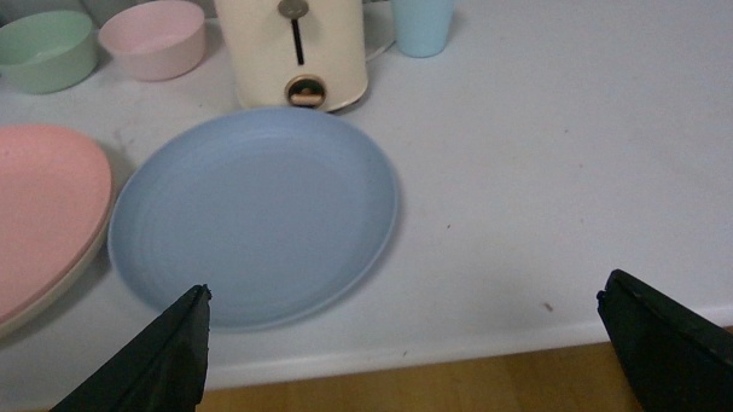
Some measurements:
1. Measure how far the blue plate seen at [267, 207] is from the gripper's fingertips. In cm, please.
31.7 centimeters
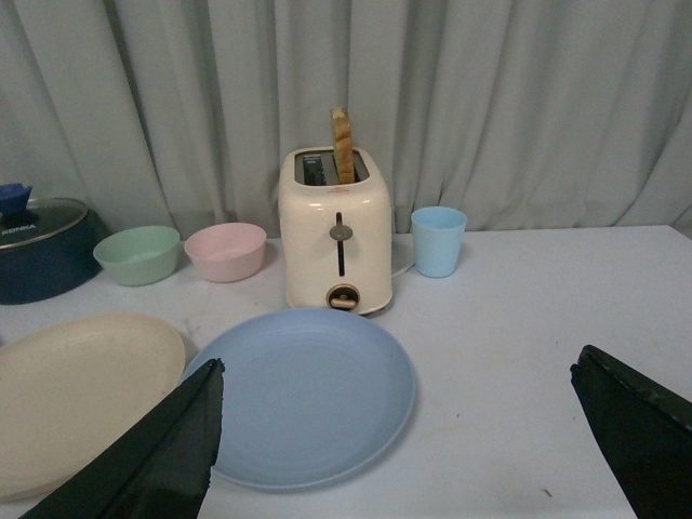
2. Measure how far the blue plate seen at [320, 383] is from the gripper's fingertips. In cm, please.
36.0 centimeters
